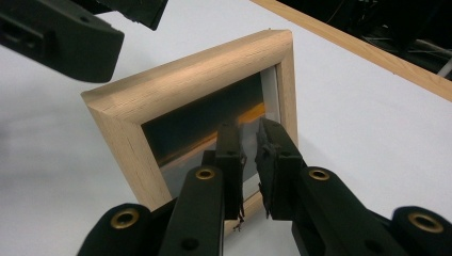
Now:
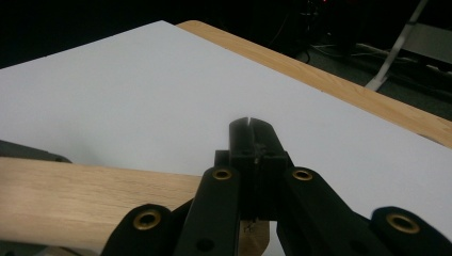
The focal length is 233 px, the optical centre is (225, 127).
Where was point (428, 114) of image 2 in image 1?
out of view
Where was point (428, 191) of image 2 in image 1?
out of view
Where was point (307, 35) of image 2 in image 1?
[360, 25]
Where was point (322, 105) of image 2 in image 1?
[394, 86]
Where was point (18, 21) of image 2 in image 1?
out of view
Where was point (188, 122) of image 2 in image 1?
hidden
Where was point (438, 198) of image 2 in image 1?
out of view
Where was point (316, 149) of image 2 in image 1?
[387, 128]
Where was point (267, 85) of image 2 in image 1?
[333, 61]
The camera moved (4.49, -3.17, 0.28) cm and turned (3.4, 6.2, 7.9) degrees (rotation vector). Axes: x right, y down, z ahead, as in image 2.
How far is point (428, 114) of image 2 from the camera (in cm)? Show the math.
Match in image 1: out of view, so can't triangulate
Depth ≈ 35.8 cm
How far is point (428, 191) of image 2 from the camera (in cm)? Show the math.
Match in image 1: out of view, so can't triangulate
Depth ≈ 23.7 cm
